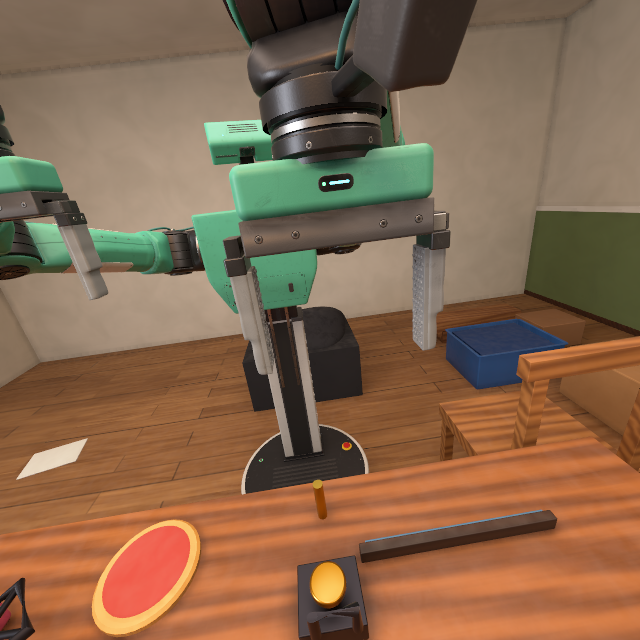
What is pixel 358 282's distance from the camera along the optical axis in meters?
3.480

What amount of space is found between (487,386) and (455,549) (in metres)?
1.853

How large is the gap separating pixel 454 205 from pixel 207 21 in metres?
2.737

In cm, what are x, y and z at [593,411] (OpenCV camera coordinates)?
(163.9, 54.9, 175.3)

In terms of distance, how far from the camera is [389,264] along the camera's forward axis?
11.270ft

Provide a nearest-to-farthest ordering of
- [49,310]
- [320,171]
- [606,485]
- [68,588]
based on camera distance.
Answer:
[320,171] < [68,588] < [606,485] < [49,310]

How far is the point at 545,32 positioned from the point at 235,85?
9.695 ft

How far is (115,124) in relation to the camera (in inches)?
106.72

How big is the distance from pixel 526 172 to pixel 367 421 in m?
3.255

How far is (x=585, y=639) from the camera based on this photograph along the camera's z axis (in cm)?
40.5

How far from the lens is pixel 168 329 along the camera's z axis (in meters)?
3.476

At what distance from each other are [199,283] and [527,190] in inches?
150.71

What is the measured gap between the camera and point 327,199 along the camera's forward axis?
0.159m

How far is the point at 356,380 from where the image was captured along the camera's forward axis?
2.150m

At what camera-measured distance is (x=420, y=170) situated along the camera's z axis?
0.158 metres

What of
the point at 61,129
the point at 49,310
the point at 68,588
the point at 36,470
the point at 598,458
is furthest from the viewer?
the point at 49,310

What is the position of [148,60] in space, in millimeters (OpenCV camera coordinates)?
(-1505, -2277, 2567)

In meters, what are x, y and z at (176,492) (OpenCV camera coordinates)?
(-0.788, 0.947, 1.606)

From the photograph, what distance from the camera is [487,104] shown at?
2.929 metres

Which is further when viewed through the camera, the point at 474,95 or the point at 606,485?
the point at 474,95

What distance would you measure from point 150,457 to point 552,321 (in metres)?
3.228

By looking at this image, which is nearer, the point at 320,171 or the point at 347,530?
the point at 320,171
